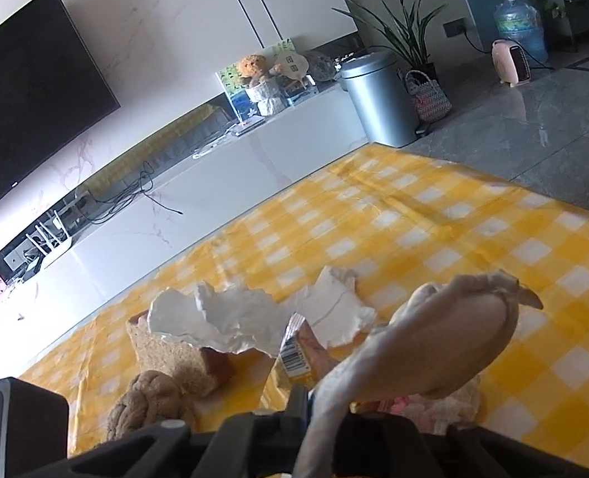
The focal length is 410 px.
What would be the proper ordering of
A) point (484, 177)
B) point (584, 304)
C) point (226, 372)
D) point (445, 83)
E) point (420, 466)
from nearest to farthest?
point (420, 466)
point (584, 304)
point (226, 372)
point (484, 177)
point (445, 83)

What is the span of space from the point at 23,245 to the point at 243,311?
6.234 ft

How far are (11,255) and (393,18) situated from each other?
2172 millimetres

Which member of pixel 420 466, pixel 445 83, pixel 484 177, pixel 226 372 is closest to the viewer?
pixel 420 466

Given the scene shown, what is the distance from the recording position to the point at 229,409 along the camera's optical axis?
318 mm

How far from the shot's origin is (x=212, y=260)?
1.845 ft

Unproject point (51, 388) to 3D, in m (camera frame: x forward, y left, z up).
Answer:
(0.486, 0.346, -0.196)

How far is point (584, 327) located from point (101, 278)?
1774 mm

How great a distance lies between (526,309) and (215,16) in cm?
184.4

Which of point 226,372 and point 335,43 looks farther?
point 335,43

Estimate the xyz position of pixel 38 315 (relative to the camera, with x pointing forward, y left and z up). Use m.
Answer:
(1.610, 1.166, -0.306)

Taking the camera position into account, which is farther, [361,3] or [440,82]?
[440,82]

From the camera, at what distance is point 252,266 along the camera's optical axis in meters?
0.497

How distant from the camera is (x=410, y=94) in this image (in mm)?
1626

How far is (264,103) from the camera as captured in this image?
176.6cm

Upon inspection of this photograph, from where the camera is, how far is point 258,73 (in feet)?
5.657

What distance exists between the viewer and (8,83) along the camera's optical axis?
1376mm

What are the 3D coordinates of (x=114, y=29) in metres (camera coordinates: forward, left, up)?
(1.551, 0.791, 0.944)

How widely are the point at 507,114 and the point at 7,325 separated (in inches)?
93.82

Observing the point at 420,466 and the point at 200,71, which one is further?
the point at 200,71

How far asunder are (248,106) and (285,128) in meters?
0.257

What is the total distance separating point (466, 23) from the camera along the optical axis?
6.732ft

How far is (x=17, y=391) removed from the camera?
0.132 metres
